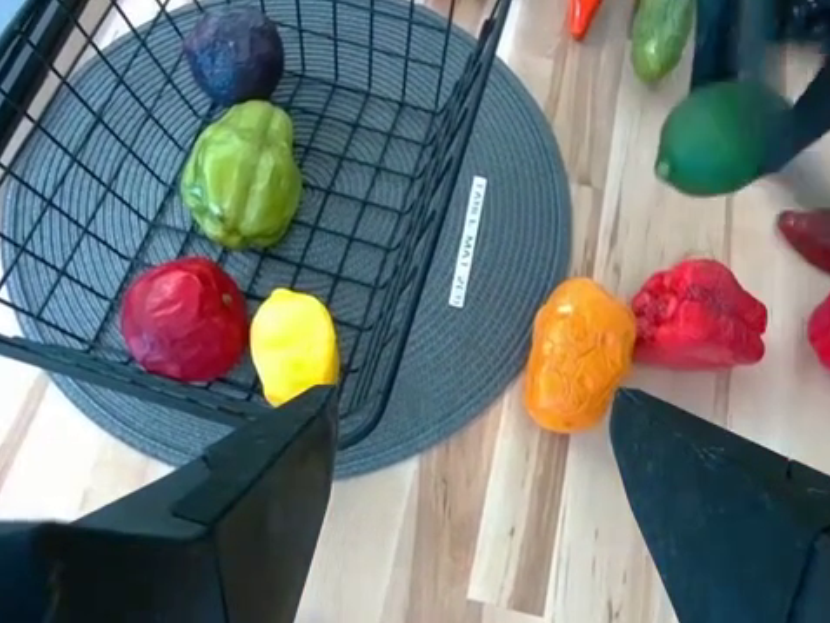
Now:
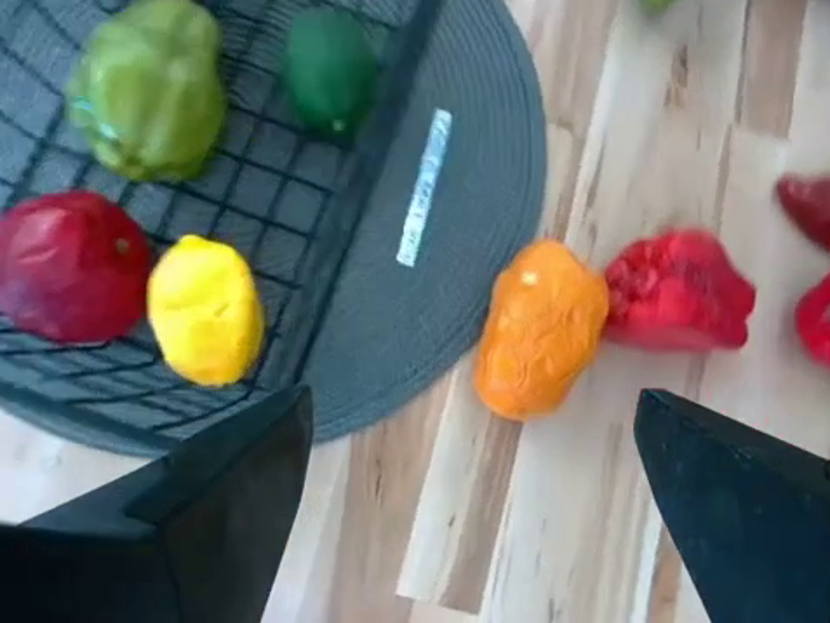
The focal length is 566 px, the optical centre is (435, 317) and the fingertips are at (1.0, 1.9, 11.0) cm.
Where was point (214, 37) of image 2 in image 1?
[290, 130]
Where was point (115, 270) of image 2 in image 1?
[223, 319]
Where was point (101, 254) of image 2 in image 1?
[214, 306]
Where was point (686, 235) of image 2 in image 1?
[698, 265]
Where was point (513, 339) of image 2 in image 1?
[555, 360]
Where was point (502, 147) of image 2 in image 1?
[531, 203]
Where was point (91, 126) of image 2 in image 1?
[199, 206]
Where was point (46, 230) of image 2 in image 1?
[172, 288]
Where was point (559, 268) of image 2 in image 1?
[590, 299]
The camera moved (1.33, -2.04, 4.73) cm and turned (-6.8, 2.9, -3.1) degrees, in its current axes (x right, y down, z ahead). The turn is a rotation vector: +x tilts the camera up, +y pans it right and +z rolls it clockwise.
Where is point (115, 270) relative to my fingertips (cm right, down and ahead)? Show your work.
Same point in image 1: (223, 319)
Lens distortion: small
Corrected for the turn = (223, 319) rotated by (6.8, -2.9, 3.1) degrees = (190, 238)
Shift in x = 190 - 115 = 75 px
Pixels from centre = 190 - 435 = -245 px
Depth = (focal length * move right - pixels from centre * move ahead) / shift = (566 * 1.33 - (-245) * 4.73) / 75 = (752.78 - (-1158.85)) / 75 = 1911.63 / 75 = 25.5 cm
Right of the camera = (x - centre x) * depth / focal length = (115 - 435) * 25.5 / 566 = -14.4 cm
Down from the camera = (y - centre y) * depth / focal length = (270 - 317) * 25.5 / 566 = -2.1 cm
From the fingertips = (right, down, depth) - fingertips = (-14.4, -2.1, 25.5) - (1.0, 1.9, 11.0) = (-15.4, -4.0, 14.5) cm
Between the fingers? no
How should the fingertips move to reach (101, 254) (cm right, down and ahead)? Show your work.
Same point in image 1: (214, 306)
Lens distortion: small
Corrected for the turn = (214, 306) rotated by (6.8, -2.9, 3.1) degrees = (180, 224)
Shift in x = 180 - 101 = 79 px
Pixels from centre = 180 - 435 = -255 px
Depth = (focal length * move right - pixels from centre * move ahead) / shift = (566 * 1.33 - (-255) * 4.73) / 79 = (752.78 - (-1206.15)) / 79 = 1958.93 / 79 = 24.8 cm
Right of the camera: about -14.8 cm
Down from the camera: about -2.8 cm
From the fingertips = (right, down, depth) - fingertips = (-14.8, -2.8, 24.8) - (1.0, 1.9, 11.0) = (-15.8, -4.7, 13.8) cm
Between the fingers? no
